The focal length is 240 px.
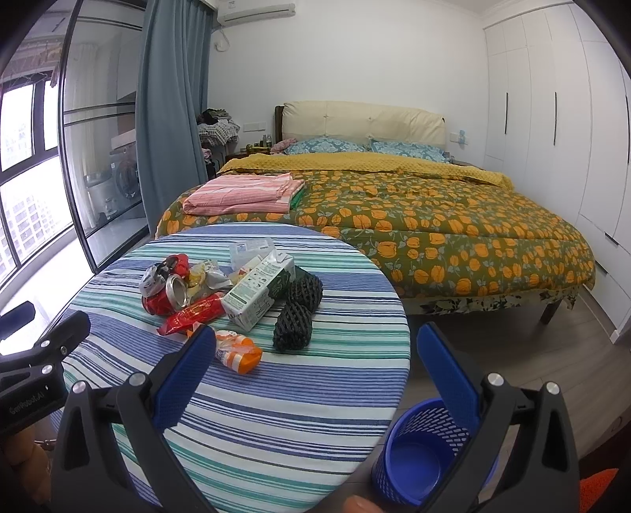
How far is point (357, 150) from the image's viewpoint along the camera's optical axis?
75.25 inches

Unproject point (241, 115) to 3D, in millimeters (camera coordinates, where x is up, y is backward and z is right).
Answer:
(1595, -2230, -804)

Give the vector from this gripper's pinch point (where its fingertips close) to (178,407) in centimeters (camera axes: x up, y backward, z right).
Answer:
(-1.8, 6.1, -5.2)

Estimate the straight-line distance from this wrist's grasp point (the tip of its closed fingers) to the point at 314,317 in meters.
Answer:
0.220

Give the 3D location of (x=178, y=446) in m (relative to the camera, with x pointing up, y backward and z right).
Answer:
(-0.188, -0.163, -0.139)

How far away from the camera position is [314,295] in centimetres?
34.1

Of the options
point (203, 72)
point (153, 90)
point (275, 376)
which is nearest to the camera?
point (275, 376)

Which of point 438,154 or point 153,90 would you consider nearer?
point 153,90

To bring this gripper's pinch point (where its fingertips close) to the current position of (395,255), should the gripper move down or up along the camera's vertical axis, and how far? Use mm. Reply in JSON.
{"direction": "up", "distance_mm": 52}

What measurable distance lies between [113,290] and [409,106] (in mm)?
2723

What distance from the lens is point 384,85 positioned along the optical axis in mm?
1925

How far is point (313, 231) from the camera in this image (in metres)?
0.602

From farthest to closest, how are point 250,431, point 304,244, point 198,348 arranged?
1. point 304,244
2. point 250,431
3. point 198,348

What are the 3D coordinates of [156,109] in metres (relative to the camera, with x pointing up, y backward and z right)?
(1.144, -1.261, -1.192)

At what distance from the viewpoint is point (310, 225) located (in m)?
0.641

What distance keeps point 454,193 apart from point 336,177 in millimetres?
528

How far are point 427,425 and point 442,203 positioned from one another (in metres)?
0.726

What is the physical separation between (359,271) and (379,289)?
0.195 ft

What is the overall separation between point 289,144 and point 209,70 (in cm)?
145.9

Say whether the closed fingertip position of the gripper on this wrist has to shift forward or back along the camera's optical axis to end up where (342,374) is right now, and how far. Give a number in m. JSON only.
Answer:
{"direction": "forward", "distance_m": 0.130}

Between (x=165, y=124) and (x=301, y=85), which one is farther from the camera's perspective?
(x=301, y=85)

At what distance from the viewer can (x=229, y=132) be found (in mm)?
2138

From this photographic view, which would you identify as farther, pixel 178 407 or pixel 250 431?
pixel 250 431

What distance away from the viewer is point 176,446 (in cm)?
16.2

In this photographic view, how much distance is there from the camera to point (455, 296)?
578 millimetres

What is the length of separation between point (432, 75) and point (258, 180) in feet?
7.907

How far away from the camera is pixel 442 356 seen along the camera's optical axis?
8.4 centimetres
